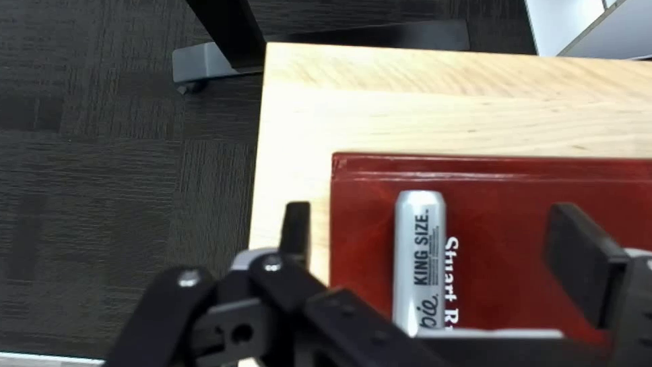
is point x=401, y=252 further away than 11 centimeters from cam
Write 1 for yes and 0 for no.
1
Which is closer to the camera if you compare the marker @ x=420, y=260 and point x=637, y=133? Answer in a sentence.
The marker @ x=420, y=260 is closest.
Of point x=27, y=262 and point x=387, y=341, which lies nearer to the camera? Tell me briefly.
Should be point x=387, y=341.
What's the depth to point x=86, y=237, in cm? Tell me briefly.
About 113.4 centimeters from the camera.
